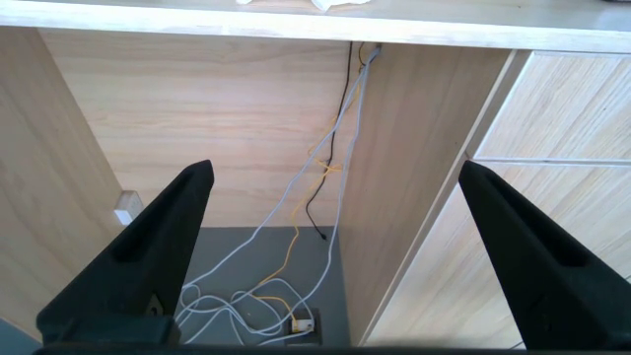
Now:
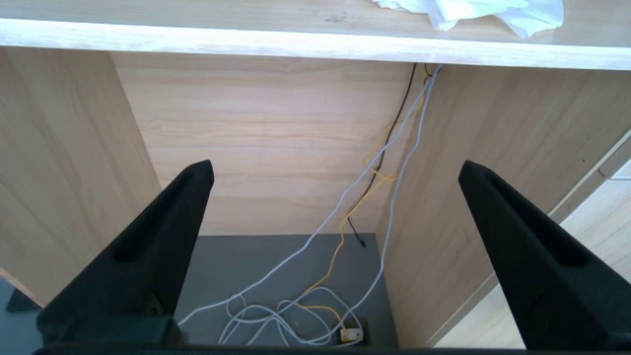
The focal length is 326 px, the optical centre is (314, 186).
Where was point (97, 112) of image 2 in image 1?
[28, 100]
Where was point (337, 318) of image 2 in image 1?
[287, 308]
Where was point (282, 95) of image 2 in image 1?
[223, 85]
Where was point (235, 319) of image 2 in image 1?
[187, 309]
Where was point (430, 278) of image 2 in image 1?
[368, 268]
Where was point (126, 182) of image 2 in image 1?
[68, 171]
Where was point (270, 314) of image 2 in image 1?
[223, 304]
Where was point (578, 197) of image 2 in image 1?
[453, 180]
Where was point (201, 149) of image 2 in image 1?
[152, 140]
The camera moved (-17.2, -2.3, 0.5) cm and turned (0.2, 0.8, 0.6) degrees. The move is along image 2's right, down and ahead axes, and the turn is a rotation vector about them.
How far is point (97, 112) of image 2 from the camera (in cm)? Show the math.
Same point in image 1: (28, 100)
Lens distortion: small
Corrected for the turn = (28, 100) rotated by (-0.2, -0.8, -0.6) degrees = (19, 103)
Parallax in x = 19 − 97 = -78 px
Pixels from centre = 19 − 314 = -295 px
Depth = (focal length × move right − pixels from centre × move ahead) / parallax = (326 × (-17.2) − (-295) × 0.5) / (-78) = (-5607.2 − (-147.5)) / (-78) = -5459.7 / (-78) = 70.0 cm
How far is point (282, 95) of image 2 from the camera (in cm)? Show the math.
Same point in image 1: (223, 85)
Lens distortion: small
Corrected for the turn = (223, 85) rotated by (-0.2, -0.8, -0.6) degrees = (217, 87)
Parallax in x = 217 − 282 = -65 px
Pixels from centre = 217 − 314 = -97 px
Depth = (focal length × move right − pixels from centre × move ahead) / parallax = (326 × (-17.2) − (-97) × 0.5) / (-65) = (-5607.2 − (-48.5)) / (-65) = -5558.7 / (-65) = 85.5 cm
